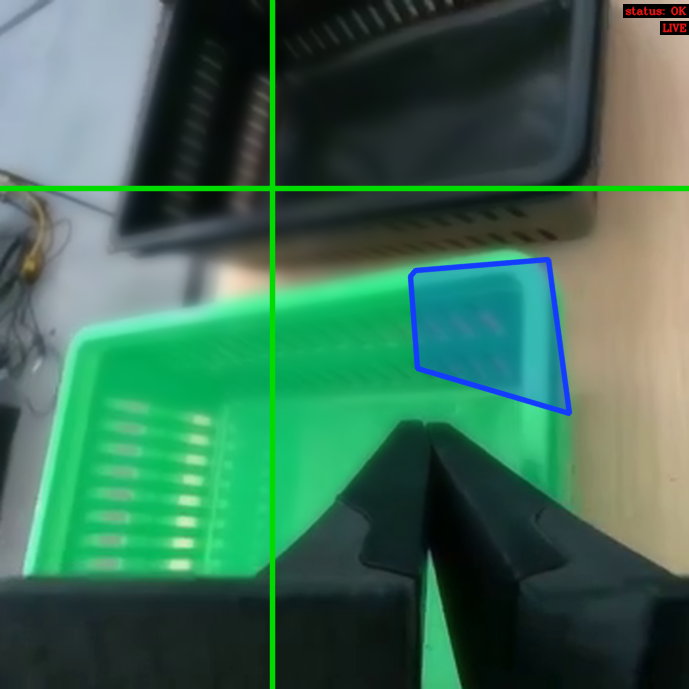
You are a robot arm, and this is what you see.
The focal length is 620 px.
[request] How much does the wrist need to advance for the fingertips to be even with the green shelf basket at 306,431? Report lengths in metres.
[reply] 0.084 m
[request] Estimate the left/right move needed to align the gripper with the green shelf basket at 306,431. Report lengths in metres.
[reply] 0.031 m left
